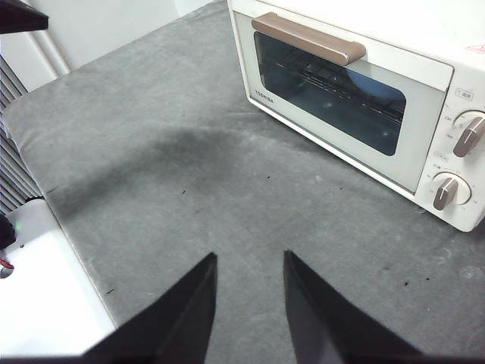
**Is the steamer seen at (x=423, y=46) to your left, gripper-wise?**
No

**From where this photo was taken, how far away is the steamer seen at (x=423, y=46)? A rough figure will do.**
From the viewpoint of this photo, the steamer seen at (x=423, y=46) is 27 cm away.

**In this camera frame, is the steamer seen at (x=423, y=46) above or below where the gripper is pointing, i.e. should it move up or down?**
For pointing at the steamer seen at (x=423, y=46), the required shift in the wrist image is up.

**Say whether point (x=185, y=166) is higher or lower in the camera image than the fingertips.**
Point (x=185, y=166) is higher in the camera image.

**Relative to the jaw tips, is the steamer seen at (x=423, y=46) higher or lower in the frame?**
In the frame, the steamer seen at (x=423, y=46) appears higher than the jaw tips.

